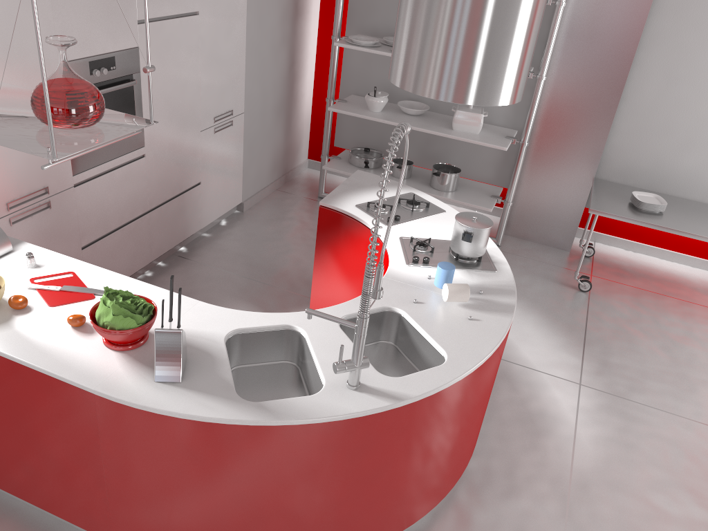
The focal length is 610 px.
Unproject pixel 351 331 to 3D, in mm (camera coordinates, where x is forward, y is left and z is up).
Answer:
(2589, 10, -279)

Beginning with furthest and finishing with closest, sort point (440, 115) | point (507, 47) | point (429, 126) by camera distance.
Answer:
point (440, 115) > point (429, 126) > point (507, 47)

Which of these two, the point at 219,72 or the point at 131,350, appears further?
the point at 219,72

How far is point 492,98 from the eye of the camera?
2673 millimetres

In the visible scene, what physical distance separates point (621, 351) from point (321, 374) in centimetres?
268

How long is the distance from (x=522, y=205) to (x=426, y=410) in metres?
3.43

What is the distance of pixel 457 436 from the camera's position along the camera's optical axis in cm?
253

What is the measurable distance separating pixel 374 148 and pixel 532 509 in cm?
348

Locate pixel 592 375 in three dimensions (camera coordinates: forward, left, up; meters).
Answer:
(3.82, -1.49, -0.68)

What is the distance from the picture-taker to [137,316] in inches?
83.6

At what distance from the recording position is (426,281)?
285 cm

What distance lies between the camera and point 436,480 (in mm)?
2576

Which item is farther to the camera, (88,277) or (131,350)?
(88,277)

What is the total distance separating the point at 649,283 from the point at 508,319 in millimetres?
2895

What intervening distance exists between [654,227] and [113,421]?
375cm

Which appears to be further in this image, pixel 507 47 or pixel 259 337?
pixel 507 47

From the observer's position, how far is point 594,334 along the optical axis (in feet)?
13.8

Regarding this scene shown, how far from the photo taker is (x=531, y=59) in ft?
9.00

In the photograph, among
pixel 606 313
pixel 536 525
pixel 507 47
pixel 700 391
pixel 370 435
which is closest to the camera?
pixel 370 435

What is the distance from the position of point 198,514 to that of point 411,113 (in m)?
3.69

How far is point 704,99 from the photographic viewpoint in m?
4.50

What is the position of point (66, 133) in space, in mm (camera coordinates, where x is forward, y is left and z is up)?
(1886, 886, 405)

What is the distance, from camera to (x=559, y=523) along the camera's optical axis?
283cm
